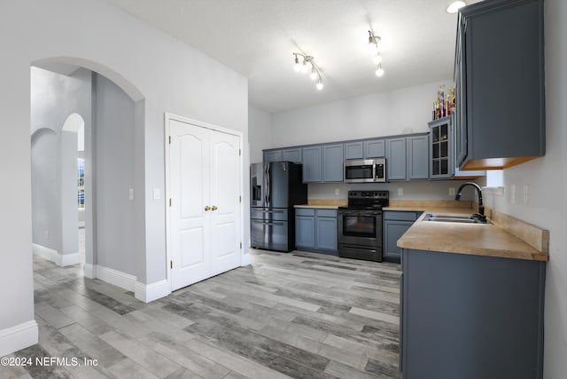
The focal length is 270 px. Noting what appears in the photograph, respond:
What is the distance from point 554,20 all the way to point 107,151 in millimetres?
4156

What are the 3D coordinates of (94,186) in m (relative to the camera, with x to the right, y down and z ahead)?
(-2.56, -0.04, 3.64)

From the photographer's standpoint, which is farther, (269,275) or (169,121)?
(269,275)

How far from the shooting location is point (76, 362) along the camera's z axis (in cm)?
187

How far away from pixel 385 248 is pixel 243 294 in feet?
8.30

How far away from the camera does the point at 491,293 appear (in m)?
1.37

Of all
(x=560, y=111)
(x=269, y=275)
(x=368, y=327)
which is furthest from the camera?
(x=269, y=275)

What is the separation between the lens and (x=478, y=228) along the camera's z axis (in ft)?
7.00

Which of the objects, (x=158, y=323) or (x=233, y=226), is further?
(x=233, y=226)

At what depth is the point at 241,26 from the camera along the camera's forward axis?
9.77 feet

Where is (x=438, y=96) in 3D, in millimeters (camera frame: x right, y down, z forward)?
(2442, -1470, 4254)

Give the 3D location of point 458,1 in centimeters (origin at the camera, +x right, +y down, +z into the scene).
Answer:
(166, -178, 255)

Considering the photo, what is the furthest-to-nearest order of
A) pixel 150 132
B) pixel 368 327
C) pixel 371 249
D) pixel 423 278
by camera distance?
pixel 371 249
pixel 150 132
pixel 368 327
pixel 423 278

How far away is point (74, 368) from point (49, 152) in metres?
4.25

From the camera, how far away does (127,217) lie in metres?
3.26

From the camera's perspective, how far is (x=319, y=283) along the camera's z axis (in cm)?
341

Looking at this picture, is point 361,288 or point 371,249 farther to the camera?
point 371,249

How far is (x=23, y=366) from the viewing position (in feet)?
6.04

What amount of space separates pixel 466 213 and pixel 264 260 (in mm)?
3003

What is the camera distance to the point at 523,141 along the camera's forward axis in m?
1.34

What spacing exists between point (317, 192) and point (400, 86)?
250cm

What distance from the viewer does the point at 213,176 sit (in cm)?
374

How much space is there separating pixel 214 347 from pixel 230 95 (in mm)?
3277
